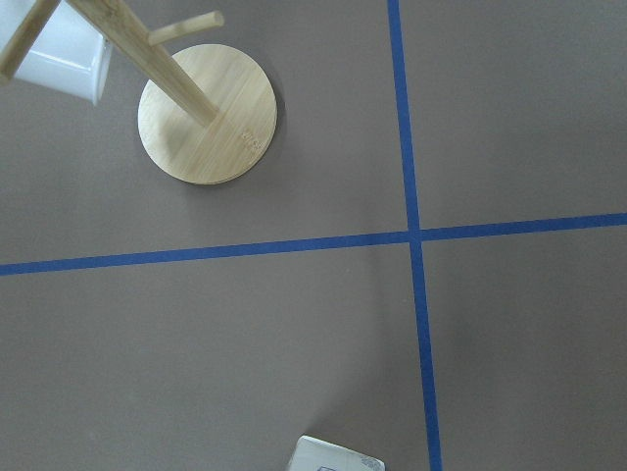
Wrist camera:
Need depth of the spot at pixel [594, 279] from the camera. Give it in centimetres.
37.4 centimetres

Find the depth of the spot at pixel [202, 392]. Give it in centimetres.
40.1 centimetres

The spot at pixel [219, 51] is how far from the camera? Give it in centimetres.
40.9 centimetres

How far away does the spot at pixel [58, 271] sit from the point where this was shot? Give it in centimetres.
42.4 centimetres

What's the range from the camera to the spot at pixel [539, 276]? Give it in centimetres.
37.8 centimetres

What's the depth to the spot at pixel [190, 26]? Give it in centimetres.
25.2 centimetres

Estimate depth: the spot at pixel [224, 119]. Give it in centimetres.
40.4 centimetres

